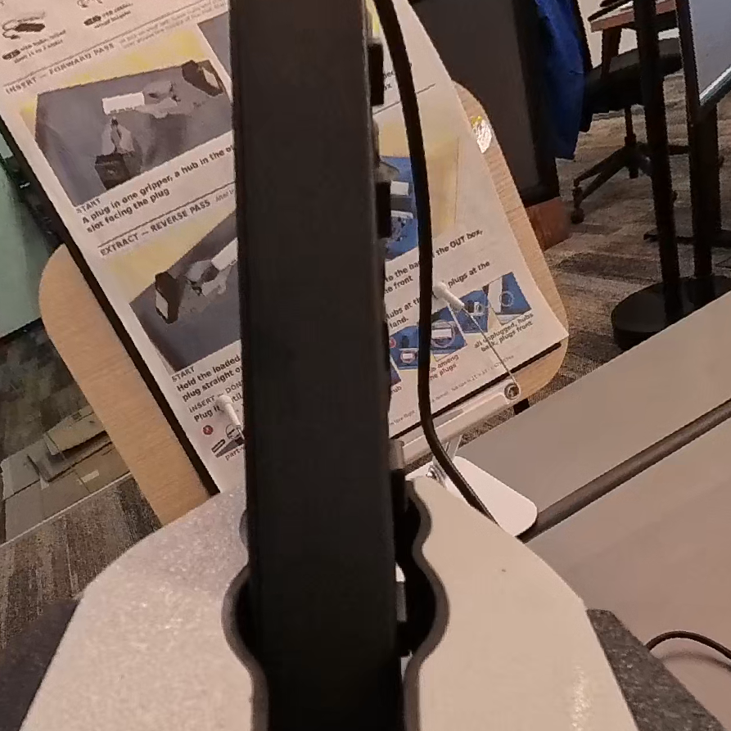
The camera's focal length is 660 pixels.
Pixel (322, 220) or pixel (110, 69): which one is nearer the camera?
Pixel (322, 220)

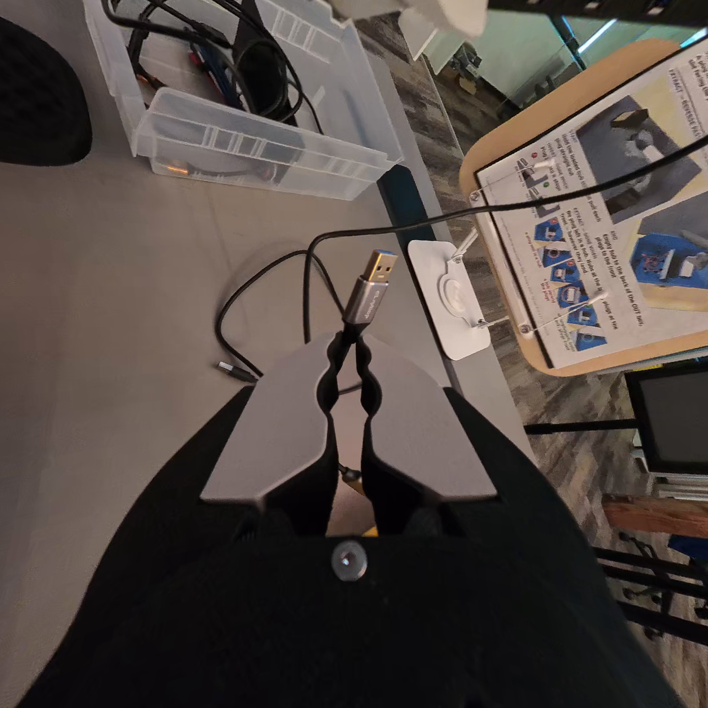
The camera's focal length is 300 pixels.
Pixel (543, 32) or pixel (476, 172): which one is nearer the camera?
Pixel (476, 172)

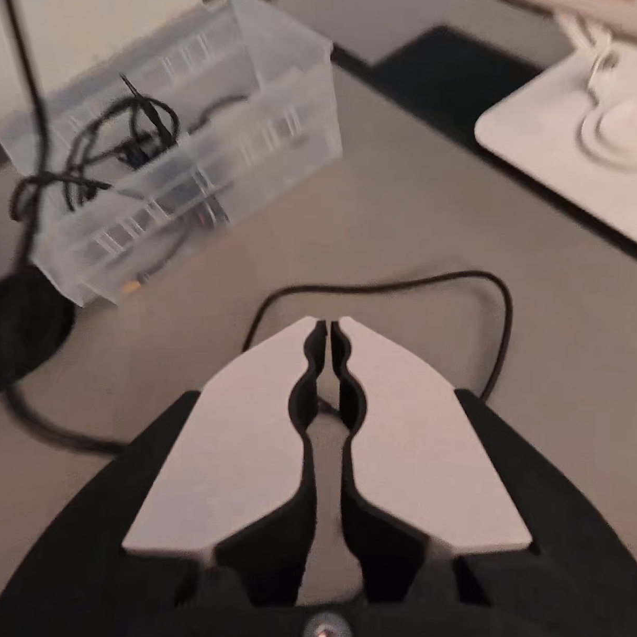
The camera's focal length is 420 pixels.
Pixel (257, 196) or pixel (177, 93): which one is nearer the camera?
Pixel (257, 196)

